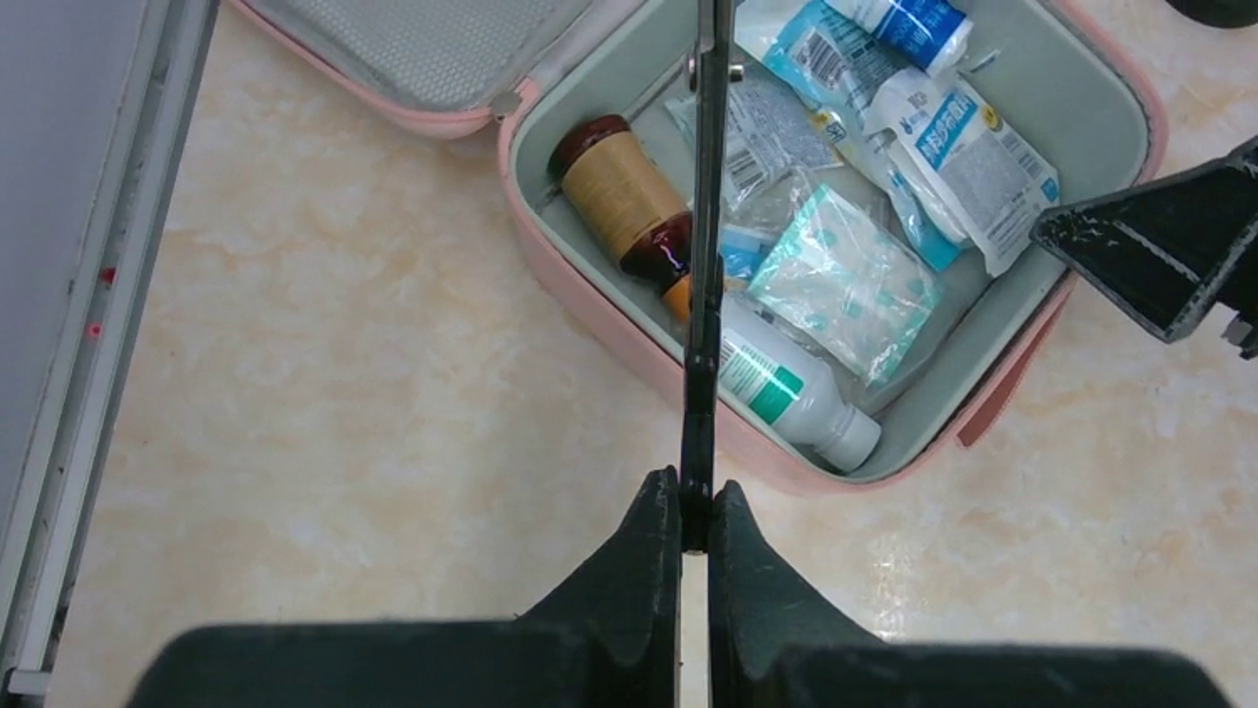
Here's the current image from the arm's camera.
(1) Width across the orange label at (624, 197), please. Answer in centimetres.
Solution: 4.1 cm.
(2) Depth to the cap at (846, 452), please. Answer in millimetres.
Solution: 338 mm.
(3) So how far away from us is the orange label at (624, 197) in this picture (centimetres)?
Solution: 33.2 cm.
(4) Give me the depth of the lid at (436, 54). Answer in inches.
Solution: 12.3 in.
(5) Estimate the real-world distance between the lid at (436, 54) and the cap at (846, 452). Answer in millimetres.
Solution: 253 mm.
